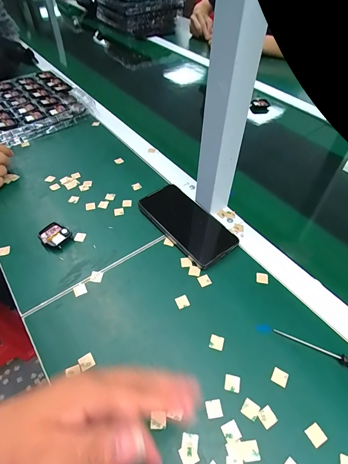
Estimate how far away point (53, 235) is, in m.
0.416
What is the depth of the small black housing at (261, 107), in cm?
72.5
